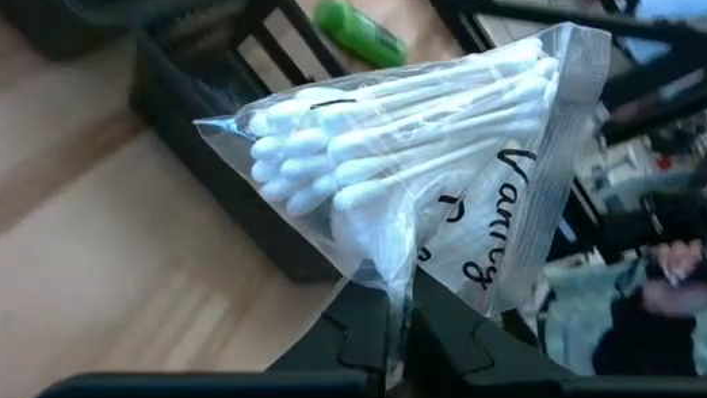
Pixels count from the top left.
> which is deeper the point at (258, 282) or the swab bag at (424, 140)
The point at (258, 282)
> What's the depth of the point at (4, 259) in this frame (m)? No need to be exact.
0.16 metres
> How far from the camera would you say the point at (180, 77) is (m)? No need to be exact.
0.18 metres
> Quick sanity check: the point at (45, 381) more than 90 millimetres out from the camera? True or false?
True
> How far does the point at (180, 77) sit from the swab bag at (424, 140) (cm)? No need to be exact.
12 centimetres
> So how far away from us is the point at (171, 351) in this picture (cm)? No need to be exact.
19 centimetres
